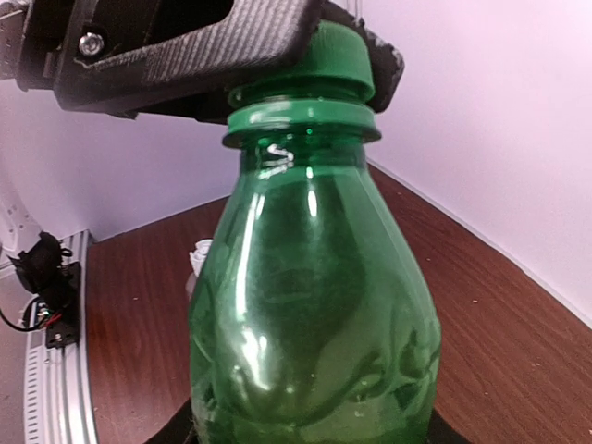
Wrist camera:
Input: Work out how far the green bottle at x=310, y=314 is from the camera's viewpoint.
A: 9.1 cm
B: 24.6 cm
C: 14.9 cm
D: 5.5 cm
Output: D: 5.5 cm
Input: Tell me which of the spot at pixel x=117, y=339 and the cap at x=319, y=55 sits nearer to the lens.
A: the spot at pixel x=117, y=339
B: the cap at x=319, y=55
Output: B: the cap at x=319, y=55
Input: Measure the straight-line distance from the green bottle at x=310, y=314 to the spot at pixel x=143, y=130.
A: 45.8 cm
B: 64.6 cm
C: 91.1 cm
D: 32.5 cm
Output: B: 64.6 cm
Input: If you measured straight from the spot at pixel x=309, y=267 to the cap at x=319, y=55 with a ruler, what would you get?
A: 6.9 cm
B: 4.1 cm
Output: B: 4.1 cm
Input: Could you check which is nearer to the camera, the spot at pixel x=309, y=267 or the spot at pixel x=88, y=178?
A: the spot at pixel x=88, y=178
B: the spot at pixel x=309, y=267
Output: B: the spot at pixel x=309, y=267
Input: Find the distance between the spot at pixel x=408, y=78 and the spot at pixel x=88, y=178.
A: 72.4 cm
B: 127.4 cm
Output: A: 72.4 cm
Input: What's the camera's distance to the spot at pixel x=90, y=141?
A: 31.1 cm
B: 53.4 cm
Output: B: 53.4 cm
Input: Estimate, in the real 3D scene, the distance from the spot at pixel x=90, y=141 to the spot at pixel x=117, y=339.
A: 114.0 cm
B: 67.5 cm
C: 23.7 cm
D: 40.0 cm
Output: D: 40.0 cm
